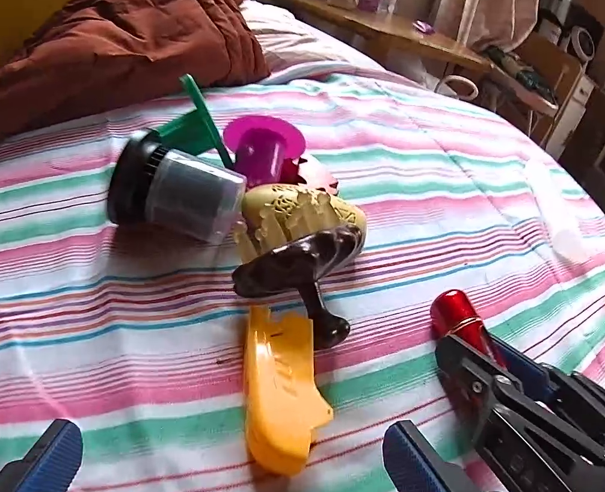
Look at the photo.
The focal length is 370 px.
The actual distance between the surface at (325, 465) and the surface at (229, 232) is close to 5.1 inches.
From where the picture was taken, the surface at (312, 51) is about 18.8 inches away.
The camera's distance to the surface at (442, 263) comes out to 9.7 inches.
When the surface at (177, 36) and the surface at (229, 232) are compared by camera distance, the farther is the surface at (177, 36).
